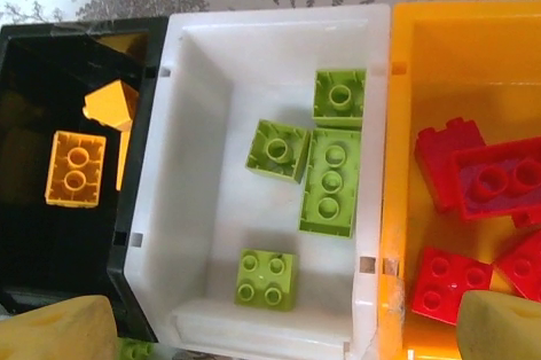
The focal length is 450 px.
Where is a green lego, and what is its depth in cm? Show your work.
Pixel: (266, 279)
Edge pixels: (237, 276), (294, 283)
Size in the image = √((294 - 237)² + (283 - 276)²) = 57 px
Real size ≈ 3.4 cm
Depth = focal length · real size / size in the image = 450 · 3.4 / 57 = 26.8 cm
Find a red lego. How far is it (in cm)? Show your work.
Pixel: (446, 275)
Edge pixels: (442, 320), (460, 256)
Size in the image = √((460 - 442)² + (320 - 256)²) = 66 px
Real size ≈ 3.1 cm
Depth = focal length · real size / size in the image = 450 · 3.1 / 66 = 21.1 cm
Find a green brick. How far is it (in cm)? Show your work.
Pixel: (279, 153)
Edge pixels: (272, 175), (286, 126)
Size in the image = √((286 - 272)² + (175 - 126)²) = 51 px
Real size ≈ 3.2 cm
Depth = focal length · real size / size in the image = 450 · 3.2 / 51 = 28.2 cm
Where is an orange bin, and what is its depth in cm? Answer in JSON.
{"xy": [525, 69], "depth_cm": 24.3}
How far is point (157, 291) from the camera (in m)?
0.227
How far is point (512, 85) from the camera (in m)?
0.262
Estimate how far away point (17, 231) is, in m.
0.288
